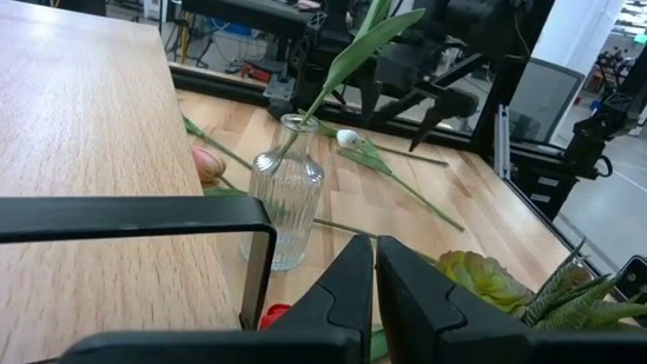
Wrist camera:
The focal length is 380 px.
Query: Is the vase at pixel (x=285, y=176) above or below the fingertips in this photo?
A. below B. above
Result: B
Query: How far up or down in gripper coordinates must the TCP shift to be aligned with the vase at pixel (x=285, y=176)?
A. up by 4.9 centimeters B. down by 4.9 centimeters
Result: B
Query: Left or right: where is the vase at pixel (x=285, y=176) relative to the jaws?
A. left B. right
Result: A
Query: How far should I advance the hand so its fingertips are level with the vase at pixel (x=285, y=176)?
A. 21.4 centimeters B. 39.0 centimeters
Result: A
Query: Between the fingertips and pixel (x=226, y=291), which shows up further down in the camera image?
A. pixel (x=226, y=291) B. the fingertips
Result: A
